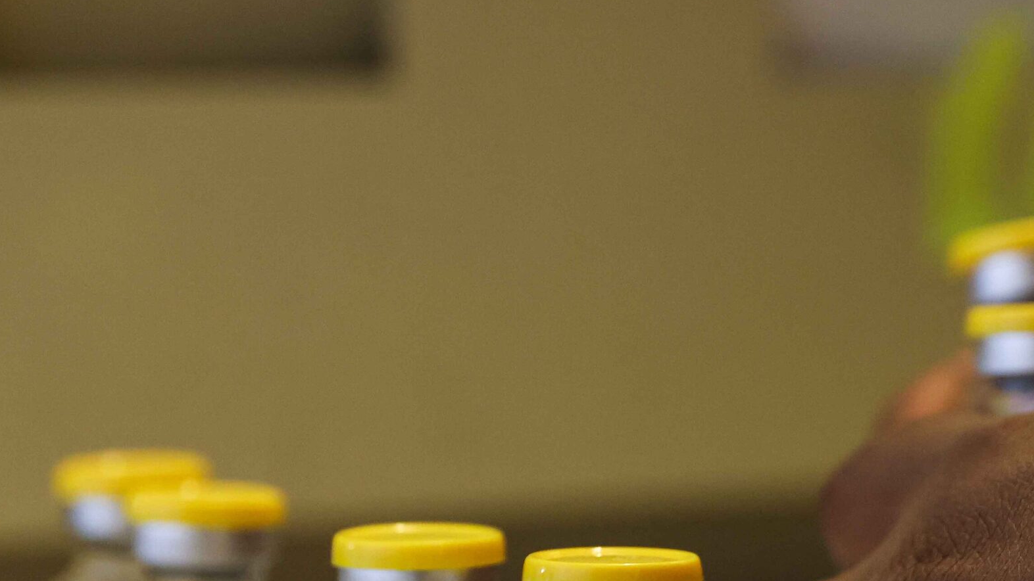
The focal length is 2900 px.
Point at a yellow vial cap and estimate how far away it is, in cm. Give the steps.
Pixel: (614, 570)
Edge pixels: (524, 569), (702, 570)
Span in the image = sqrt((702 - 524)**2 + (570 - 569)**2) = 178 px
True span ~ 2.0 cm
Distance = focal length * true span / span in the image = 2900 * 2.0 / 178 = 32.6 cm
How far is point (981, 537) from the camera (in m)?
0.34
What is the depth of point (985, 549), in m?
0.33
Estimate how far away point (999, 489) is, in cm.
33.7
